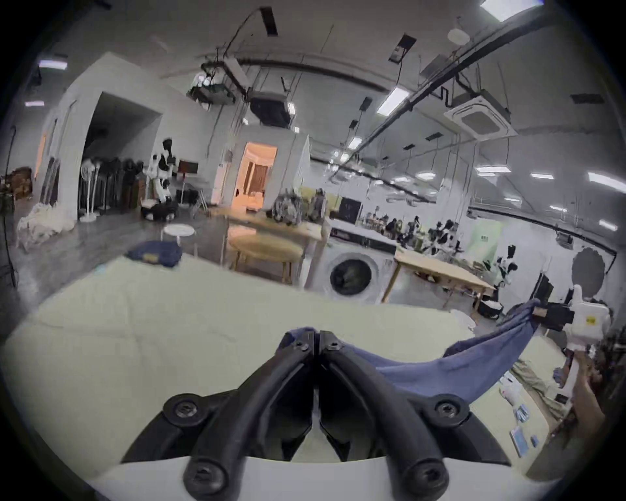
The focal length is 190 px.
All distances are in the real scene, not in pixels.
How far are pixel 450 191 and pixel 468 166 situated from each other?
1.41 m

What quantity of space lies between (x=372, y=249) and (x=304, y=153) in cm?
579.5

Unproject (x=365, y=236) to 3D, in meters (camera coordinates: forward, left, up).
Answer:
(1.386, -0.396, 0.107)

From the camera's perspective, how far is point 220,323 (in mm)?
518

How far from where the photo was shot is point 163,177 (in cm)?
248.8

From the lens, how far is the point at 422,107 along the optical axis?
430.6 centimetres

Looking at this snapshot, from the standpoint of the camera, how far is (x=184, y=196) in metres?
4.14

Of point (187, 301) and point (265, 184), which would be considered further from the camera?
point (265, 184)

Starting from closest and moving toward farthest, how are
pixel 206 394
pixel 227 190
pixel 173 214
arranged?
pixel 206 394
pixel 173 214
pixel 227 190

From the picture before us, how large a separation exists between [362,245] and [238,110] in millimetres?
6140

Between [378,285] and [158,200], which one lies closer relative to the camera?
[378,285]

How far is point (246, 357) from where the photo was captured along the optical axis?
43.1 centimetres

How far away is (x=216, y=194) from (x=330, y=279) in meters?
5.44

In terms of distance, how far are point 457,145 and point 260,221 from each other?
6.70 metres

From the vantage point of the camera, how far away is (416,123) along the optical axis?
17.927 feet

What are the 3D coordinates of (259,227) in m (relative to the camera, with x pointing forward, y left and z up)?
(1.416, 0.428, 0.187)

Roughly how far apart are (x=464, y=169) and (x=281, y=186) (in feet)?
22.19

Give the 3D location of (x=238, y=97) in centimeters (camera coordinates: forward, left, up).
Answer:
(421.6, 234.3, 483.0)

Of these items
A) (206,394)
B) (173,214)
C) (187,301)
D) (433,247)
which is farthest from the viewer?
(433,247)

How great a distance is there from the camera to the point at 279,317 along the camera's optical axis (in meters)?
0.65

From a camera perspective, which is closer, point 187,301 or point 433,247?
point 187,301

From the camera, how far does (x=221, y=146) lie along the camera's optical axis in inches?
186.43

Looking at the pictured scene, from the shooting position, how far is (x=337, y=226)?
139.6 centimetres
